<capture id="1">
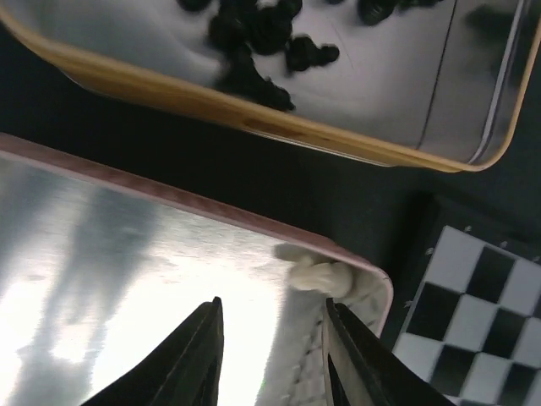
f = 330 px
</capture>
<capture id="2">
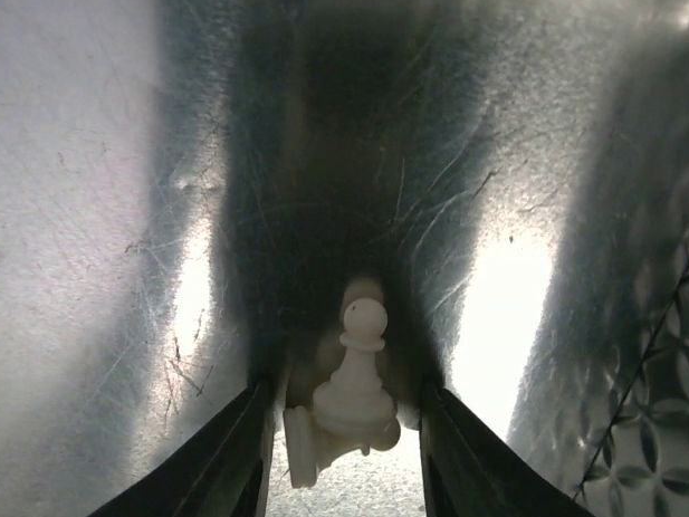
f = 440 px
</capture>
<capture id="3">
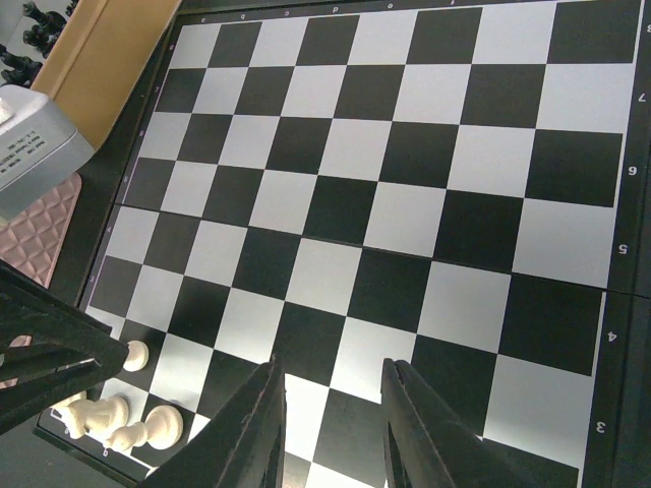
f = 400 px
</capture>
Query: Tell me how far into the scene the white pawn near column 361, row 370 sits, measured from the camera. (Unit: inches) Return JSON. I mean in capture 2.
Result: {"answer_in": 3.5}
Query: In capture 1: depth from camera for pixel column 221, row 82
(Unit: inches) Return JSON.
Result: {"answer_in": 5.8}
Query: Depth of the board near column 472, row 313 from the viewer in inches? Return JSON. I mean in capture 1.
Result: {"answer_in": 7.9}
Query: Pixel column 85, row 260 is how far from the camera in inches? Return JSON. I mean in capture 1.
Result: {"answer_in": 5.7}
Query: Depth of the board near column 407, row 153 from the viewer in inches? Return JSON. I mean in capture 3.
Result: {"answer_in": 7.3}
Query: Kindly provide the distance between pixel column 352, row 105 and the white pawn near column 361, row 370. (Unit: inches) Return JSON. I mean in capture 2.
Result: {"answer_in": 2.0}
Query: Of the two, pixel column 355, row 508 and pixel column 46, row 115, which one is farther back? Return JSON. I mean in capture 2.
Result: {"answer": "pixel column 355, row 508"}
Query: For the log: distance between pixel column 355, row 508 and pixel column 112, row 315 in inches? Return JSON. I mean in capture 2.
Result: {"answer_in": 2.9}
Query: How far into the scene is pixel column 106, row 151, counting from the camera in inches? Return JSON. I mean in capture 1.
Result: {"answer_in": 5.5}
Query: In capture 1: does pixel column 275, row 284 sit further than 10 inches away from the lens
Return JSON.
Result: {"answer": false}
